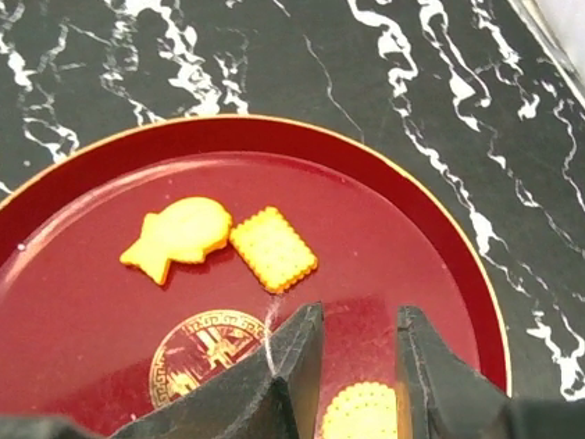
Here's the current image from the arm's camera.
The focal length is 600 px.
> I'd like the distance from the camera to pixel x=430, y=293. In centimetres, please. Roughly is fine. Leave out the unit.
33
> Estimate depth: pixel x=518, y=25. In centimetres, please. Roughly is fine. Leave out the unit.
43
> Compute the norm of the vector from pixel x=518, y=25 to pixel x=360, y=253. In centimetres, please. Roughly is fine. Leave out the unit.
22
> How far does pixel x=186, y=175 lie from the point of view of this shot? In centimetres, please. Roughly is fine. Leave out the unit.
39
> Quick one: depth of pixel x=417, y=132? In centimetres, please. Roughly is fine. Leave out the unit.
39
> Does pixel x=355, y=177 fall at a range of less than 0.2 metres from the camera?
no
